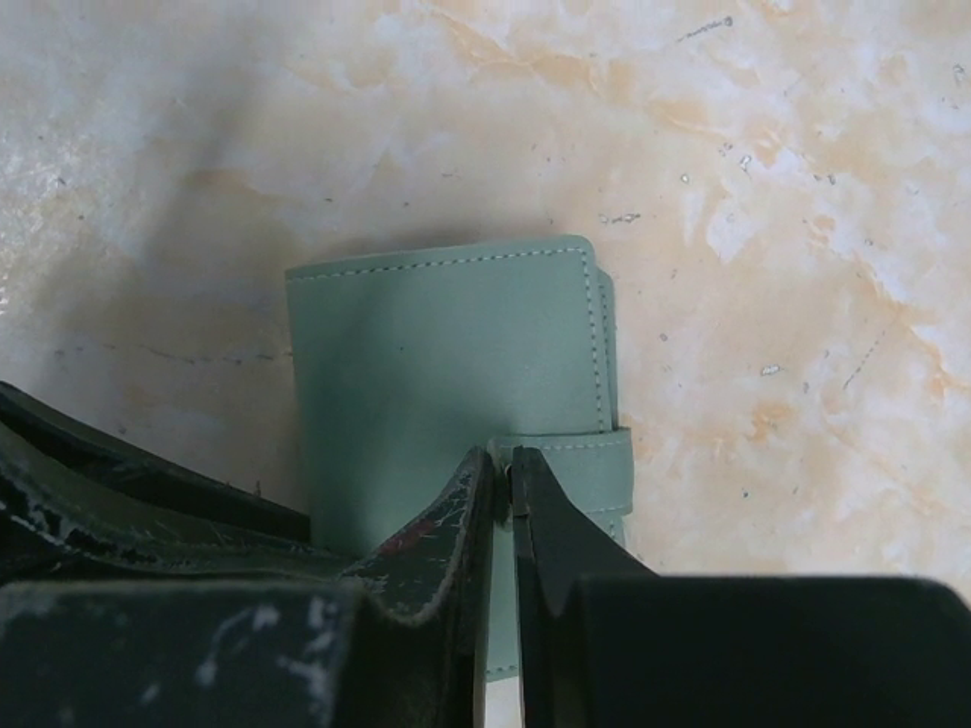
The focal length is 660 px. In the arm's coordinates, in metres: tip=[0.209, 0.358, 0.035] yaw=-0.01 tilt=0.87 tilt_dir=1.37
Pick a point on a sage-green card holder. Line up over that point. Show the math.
Sage-green card holder: at (454, 355)
Where the gripper would land: (488, 444)
Gap right in the image: about -0.012 m
Gap up in the image: about 0.023 m
Image right, in the arm's axes = (cos(yaw), sin(yaw)) = (cos(-0.01), sin(-0.01)) = (1.000, -0.010)
Image up, in the arm's axes = (-sin(yaw), cos(yaw)) = (0.010, 1.000)
Move = gap right * image right + gap up * image up = -0.012 * (1.000, -0.010) + 0.023 * (0.010, 1.000) = (-0.012, 0.023) m
Goal = tip + move = (0.209, 0.358) + (-0.012, 0.023) = (0.197, 0.381) m
Distance to move = sqrt((-0.012)^2 + 0.023^2) = 0.026 m
Lined up before moving (within 0.02 m)? 0.026 >= 0.02, so no
